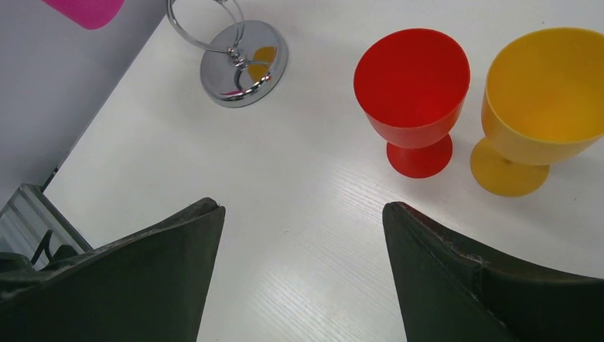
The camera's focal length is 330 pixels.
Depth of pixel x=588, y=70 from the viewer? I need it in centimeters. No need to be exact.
That's 22 centimeters.
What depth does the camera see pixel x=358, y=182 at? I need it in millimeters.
Somewhere near 408 millimeters.
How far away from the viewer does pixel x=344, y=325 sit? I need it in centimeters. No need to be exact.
Somewhere near 37 centimeters.
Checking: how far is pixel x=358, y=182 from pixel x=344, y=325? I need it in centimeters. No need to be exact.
Around 16 centimeters, point to point.
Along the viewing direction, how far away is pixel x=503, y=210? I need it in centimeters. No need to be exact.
I'd say 34 centimeters.
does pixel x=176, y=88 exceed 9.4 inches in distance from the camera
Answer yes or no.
Yes.
